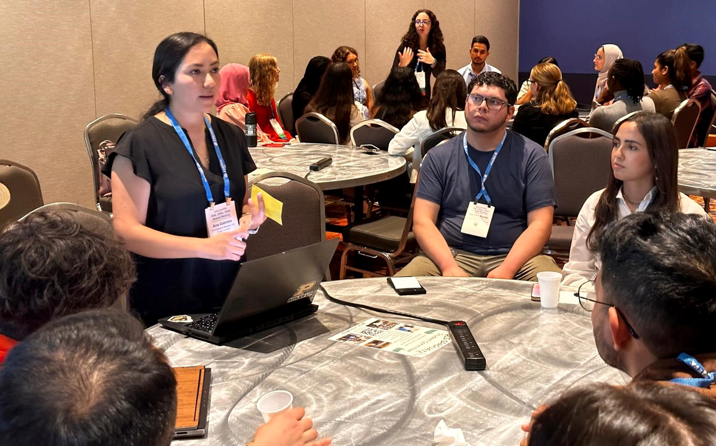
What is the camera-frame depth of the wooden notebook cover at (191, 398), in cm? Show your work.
Edge pixels: (187, 366), (189, 429)
Actual size parallel to the image plane ≈ 14.5 cm
Size in pixels = √((189 − 187)² + (429 − 366)²) = 63 px
Focal length ≈ 720 px
Depth = focal length × actual size / size in pixels = 720 × 14.5 / 63 = 165.7 cm
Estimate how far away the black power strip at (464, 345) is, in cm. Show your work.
Edge pixels: (454, 320), (478, 370)
Actual size parallel to the image plane ≈ 14.7 cm
Size in pixels = √((478 − 454)² + (370 − 320)²) = 55 px
Depth = focal length × actual size / size in pixels = 720 × 14.7 / 55 = 192.4 cm
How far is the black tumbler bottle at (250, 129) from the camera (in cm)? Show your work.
Edge pixels: (250, 112), (251, 147)
Actual size parallel to the image plane ≈ 27.6 cm
Size in pixels = √((251 − 250)² + (147 − 112)²) = 35 px
Depth = focal length × actual size / size in pixels = 720 × 27.6 / 35 = 567.8 cm
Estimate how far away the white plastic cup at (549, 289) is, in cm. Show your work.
Edge pixels: (549, 271), (549, 308)
Actual size parallel to the image plane ≈ 11.5 cm
Size in pixels = 308 − 271 = 37 px
Depth = focal length × actual size / size in pixels = 720 × 11.5 / 37 = 223.8 cm
